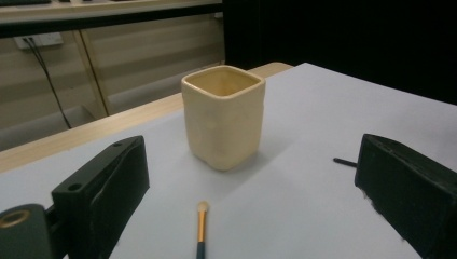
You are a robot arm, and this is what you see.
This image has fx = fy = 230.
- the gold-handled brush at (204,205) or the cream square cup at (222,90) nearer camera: the gold-handled brush
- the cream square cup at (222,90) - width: 9.7 cm
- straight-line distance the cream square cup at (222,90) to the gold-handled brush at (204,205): 15.8 cm
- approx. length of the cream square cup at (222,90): 13.7 cm
